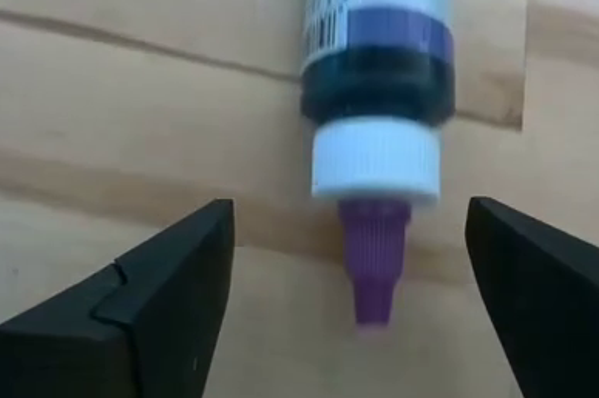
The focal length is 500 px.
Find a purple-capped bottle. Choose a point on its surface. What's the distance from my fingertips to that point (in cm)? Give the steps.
Where the fingertips would meet: pixel (367, 227), depth ≈ 10.9 cm
Purple-capped bottle: pixel (377, 101), depth ≈ 9.7 cm
Forward = object depth − fingertip depth = 9.7 − 10.9 = -1.2 cm
Right of the fingertips ≈ 0.1 cm
Down from the fingertips ≈ -2.7 cm
Distance = √(forward² + right² + down²) = √((-1.2)² + 0.1² + (-2.7)²) = 3.0 cm
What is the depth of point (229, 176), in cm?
12.3
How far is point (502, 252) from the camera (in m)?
0.091
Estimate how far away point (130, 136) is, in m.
0.123
